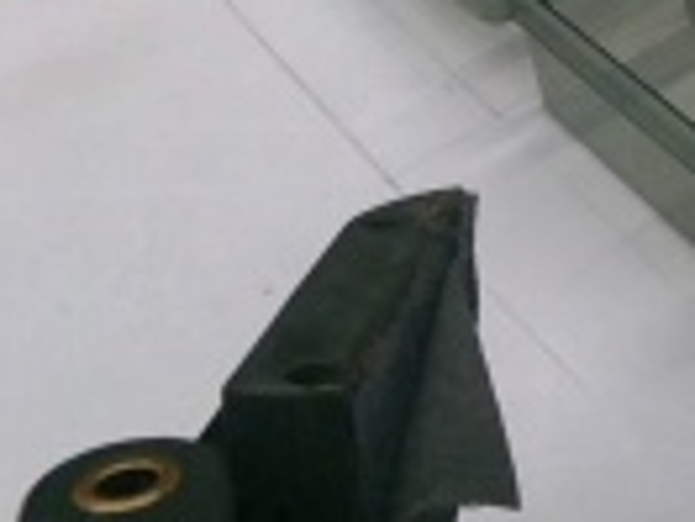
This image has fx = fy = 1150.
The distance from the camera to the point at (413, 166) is 0.268 m.
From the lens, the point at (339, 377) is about 0.077 m away.
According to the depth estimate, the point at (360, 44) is 0.298 m from the camera.
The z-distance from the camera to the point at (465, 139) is 0.269 m.
